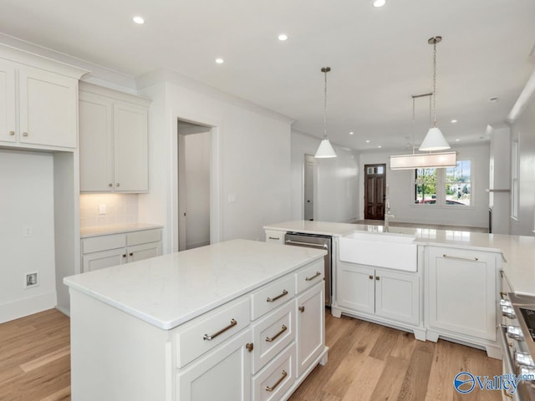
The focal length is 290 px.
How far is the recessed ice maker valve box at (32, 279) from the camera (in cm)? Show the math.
Endpoints: (31, 272), (31, 287)
Physical span ≈ 15.4 cm
Span in the image = 287 − 272 = 15 px
Distance from the camera = focal length × physical span / span in the image = 290 × 15.4 / 15 = 297.7 cm
